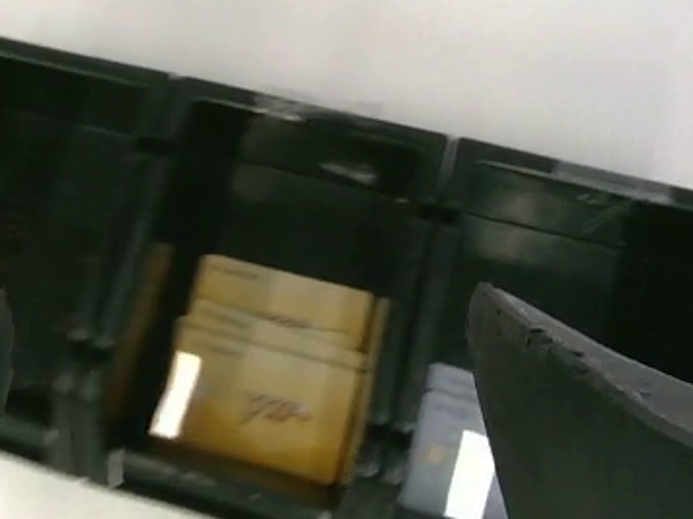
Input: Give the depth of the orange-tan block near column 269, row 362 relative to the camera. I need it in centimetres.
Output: Roughly 37.3 centimetres.
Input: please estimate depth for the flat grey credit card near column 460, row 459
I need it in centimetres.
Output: 37.1 centimetres from the camera.
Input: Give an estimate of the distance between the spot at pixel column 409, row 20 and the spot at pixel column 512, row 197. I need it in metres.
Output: roughly 0.131 metres
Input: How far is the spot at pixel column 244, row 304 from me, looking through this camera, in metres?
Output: About 0.380 metres.
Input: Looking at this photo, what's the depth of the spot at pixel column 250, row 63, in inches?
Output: The spot at pixel column 250, row 63 sits about 16.2 inches away.
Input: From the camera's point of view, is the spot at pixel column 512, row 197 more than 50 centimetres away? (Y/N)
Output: N.
